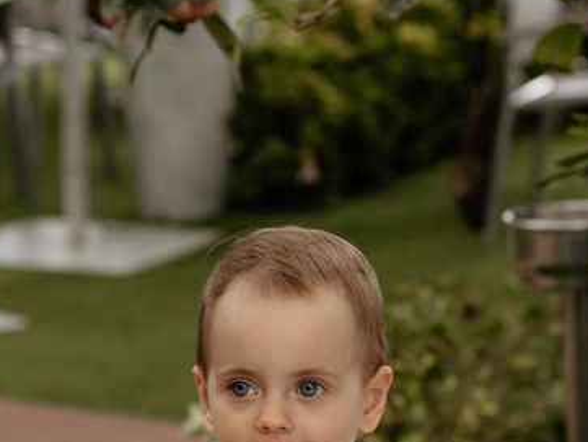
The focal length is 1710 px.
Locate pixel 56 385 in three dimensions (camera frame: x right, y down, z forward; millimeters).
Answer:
(-694, 480, 5000)

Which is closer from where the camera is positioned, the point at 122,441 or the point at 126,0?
the point at 126,0

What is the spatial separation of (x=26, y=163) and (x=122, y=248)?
4.06ft

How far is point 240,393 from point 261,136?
19.6ft

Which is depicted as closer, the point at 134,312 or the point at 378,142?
the point at 134,312

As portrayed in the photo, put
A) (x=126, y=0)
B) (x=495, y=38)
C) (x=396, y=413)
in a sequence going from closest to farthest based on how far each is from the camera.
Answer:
(x=126, y=0) < (x=396, y=413) < (x=495, y=38)

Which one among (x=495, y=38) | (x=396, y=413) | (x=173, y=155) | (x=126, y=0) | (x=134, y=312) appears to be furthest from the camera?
(x=495, y=38)

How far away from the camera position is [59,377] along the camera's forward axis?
5.09 metres

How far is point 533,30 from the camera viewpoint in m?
6.45

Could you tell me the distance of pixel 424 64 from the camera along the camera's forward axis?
28.0ft

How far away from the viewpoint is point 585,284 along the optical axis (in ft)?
9.30

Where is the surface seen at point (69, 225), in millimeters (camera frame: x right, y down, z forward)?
(-930, 20, 7065)

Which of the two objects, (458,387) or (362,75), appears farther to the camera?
(362,75)

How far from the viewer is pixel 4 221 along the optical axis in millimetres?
7691

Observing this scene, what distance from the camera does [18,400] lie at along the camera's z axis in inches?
192

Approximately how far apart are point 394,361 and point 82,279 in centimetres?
302

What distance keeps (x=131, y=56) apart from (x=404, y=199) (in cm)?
144

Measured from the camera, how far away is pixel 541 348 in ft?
15.1

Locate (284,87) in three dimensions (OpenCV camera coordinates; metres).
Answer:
(-0.04, -0.58, 7.46)

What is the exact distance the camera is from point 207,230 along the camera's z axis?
7.27 meters

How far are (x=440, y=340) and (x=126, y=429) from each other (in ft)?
3.78

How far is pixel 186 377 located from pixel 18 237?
235 centimetres

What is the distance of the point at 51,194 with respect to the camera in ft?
27.8
